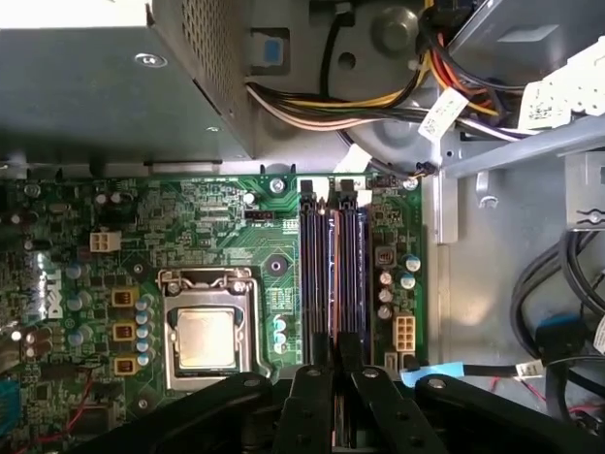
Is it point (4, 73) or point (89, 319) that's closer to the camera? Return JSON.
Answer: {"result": "point (4, 73)"}
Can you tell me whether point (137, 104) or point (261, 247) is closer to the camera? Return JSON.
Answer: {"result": "point (137, 104)"}
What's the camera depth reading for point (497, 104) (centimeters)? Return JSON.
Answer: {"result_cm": 19.0}
